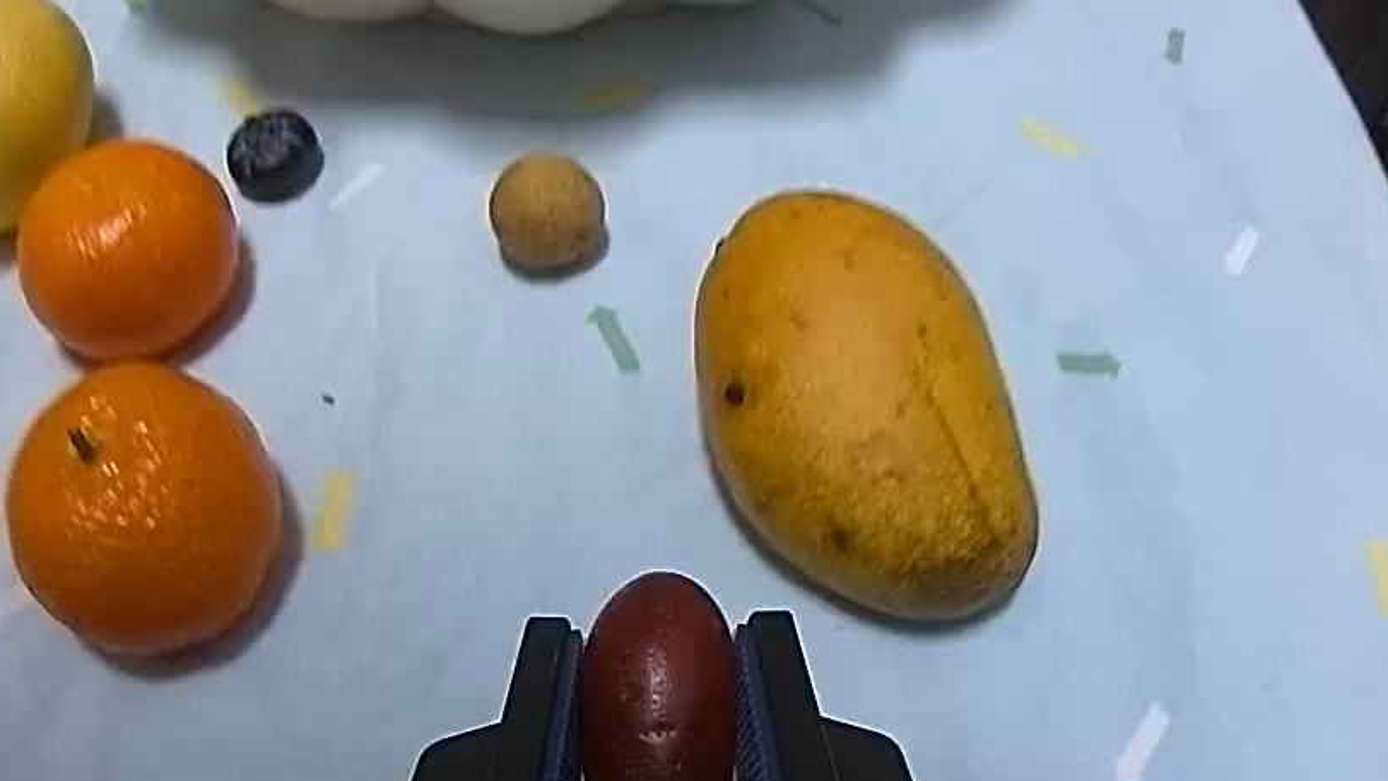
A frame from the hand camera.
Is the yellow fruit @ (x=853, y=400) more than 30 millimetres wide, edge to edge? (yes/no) Yes.
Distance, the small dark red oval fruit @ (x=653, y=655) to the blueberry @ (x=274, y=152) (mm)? Approximately 153 millimetres.
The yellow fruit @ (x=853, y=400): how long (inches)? Around 2.8 inches long.
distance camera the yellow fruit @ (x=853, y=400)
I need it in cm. Its depth is about 15.2 centimetres.
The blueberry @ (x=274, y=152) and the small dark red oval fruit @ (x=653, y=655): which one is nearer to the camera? Pretty sure it's the small dark red oval fruit.
